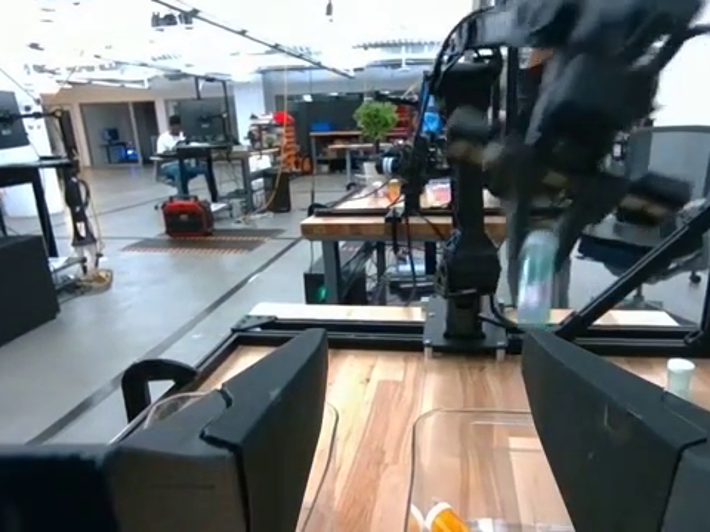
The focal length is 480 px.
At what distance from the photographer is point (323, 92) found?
16.008 ft

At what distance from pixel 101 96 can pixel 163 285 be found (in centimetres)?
262.5

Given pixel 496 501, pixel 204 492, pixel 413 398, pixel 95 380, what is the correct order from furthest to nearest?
1. pixel 95 380
2. pixel 413 398
3. pixel 496 501
4. pixel 204 492

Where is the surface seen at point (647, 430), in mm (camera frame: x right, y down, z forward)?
(39, 22, 61)

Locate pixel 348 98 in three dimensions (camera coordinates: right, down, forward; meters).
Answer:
(-0.058, -1.693, 4.858)

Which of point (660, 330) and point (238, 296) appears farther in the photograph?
point (238, 296)

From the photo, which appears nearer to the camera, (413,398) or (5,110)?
(413,398)

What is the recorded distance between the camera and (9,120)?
3.607 meters

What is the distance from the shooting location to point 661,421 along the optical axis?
0.061m

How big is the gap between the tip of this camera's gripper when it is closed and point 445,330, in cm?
63.8

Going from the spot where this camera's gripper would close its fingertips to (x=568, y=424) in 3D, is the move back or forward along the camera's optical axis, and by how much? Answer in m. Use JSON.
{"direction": "back", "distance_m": 0.027}

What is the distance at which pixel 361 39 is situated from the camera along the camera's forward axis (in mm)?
4622

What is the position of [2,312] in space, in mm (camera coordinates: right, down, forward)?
(-1979, 263, 2825)

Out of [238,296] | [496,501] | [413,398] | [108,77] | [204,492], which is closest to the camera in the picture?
[204,492]

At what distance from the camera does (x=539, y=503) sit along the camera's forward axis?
427 mm

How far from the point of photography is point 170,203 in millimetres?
4909

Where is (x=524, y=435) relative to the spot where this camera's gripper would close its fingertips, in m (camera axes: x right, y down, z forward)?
(0.172, 0.170, 0.412)

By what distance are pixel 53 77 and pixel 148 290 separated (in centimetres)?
284.1

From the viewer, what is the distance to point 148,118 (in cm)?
515.9

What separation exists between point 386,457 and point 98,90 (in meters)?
5.608

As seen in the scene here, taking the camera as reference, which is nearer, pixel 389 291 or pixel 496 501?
pixel 496 501

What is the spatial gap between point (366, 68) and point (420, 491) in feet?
15.688

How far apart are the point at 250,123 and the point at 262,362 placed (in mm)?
5214

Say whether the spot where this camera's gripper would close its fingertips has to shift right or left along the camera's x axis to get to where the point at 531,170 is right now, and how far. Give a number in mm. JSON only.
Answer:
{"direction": "right", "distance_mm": 119}

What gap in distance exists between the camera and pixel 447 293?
0.707 meters

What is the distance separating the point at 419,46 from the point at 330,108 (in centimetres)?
105.9

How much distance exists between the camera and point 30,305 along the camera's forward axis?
3.010m
